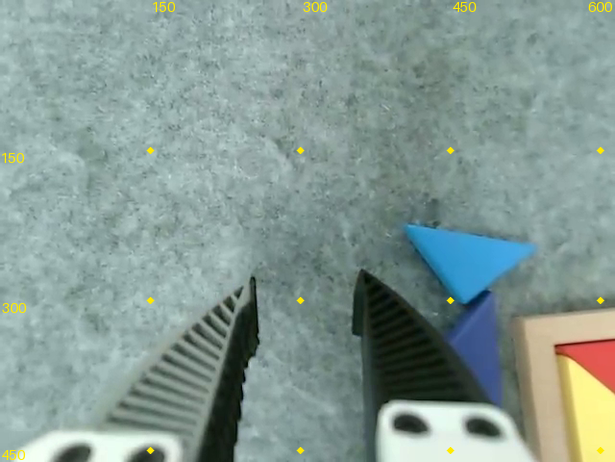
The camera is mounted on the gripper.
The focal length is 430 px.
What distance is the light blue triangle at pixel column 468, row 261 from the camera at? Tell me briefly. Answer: 153 mm.
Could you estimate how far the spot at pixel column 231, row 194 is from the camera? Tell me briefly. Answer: Looks like 161 mm.
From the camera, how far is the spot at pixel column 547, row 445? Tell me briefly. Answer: The depth is 152 mm.
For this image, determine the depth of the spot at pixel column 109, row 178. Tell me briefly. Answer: Depth: 159 mm.
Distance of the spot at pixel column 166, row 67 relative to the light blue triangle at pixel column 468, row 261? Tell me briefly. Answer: Straight line: 134 mm.
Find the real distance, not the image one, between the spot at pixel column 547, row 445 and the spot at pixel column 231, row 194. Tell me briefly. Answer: It's about 143 mm.
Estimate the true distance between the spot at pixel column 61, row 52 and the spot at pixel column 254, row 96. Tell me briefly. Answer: 75 mm
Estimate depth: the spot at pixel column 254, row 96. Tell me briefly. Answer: Around 168 mm.
